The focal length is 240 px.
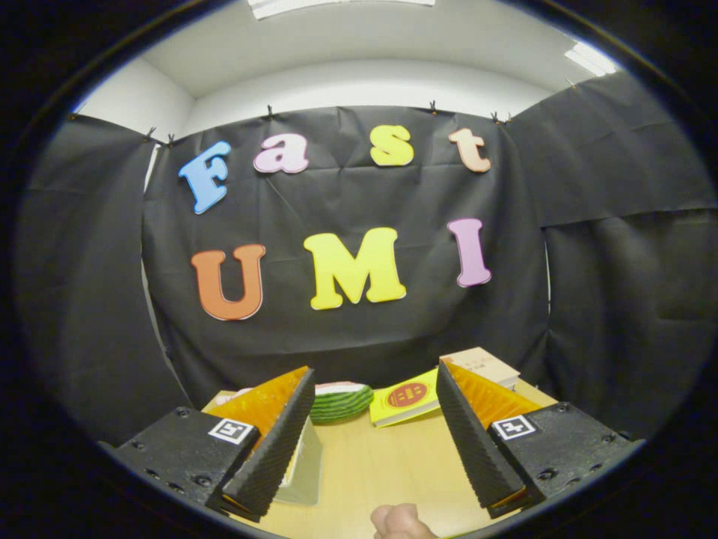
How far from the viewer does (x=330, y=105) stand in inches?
35.45

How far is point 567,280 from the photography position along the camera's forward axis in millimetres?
766

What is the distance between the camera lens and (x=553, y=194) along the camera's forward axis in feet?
2.504

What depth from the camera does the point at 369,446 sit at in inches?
18.41

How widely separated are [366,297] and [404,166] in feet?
2.068

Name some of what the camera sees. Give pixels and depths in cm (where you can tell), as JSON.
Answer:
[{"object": "pale clear panel", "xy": [305, 468]}, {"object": "yellow book", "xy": [405, 401], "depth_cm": 59.5}, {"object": "tan book", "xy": [486, 365], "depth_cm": 60.1}, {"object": "watermelon slice", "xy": [340, 402], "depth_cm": 56.6}, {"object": "wooden table", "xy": [396, 464]}]

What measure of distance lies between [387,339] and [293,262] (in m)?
0.475

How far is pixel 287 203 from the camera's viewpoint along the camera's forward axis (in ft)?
2.863

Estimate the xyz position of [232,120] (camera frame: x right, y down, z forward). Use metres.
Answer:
(-0.677, -0.889, 0.872)

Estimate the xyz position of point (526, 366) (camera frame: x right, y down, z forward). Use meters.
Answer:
(0.813, 0.547, 0.875)

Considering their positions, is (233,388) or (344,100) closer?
(233,388)

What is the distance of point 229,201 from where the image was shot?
0.852 metres

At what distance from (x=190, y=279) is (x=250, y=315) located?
1.079ft

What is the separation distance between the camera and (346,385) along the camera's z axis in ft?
2.120

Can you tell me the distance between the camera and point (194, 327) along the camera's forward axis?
811 millimetres

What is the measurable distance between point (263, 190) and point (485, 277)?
0.985m
